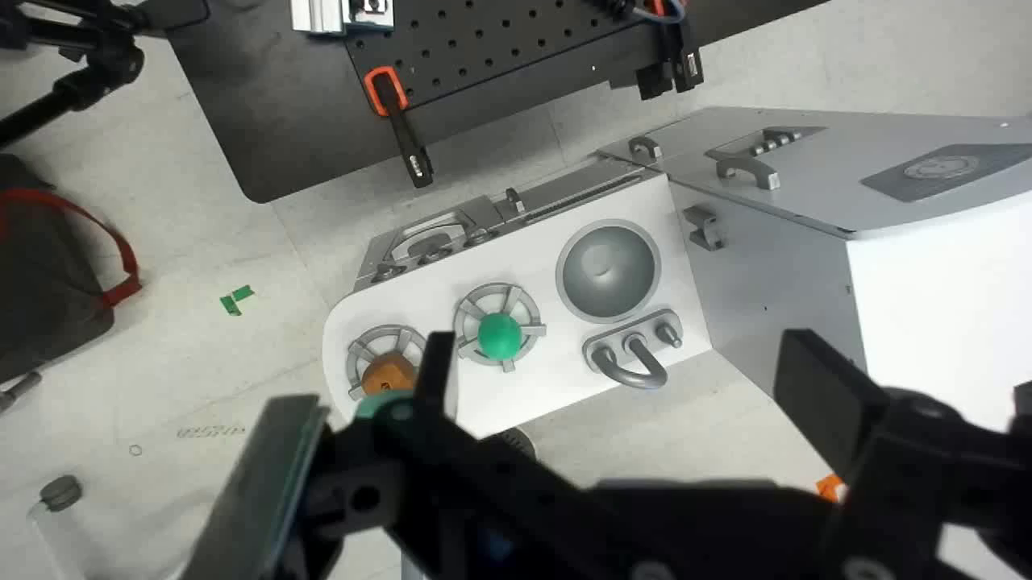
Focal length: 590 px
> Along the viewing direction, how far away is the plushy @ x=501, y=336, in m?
Approx. 0.857 meters.
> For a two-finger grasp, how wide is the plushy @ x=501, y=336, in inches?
Approx. 2.6 inches.
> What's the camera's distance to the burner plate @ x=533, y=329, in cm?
Approx. 89.5 centimeters.
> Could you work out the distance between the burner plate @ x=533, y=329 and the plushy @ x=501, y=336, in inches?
Approx. 2.4 inches.
